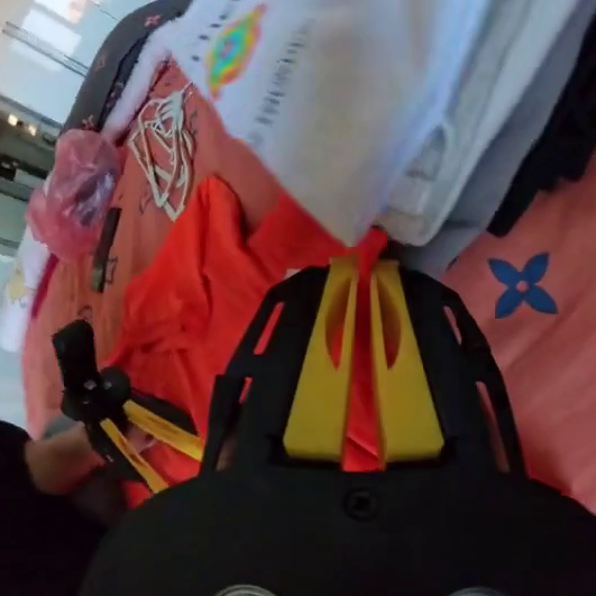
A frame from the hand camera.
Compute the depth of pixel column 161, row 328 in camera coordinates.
Around 0.378 metres.
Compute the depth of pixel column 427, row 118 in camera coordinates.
Around 0.079 metres.
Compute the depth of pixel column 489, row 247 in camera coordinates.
Around 0.184 metres.
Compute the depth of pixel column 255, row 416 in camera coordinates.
Around 0.070 metres.
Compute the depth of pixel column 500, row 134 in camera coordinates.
Around 0.107 metres.
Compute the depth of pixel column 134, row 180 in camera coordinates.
Around 0.587 metres.
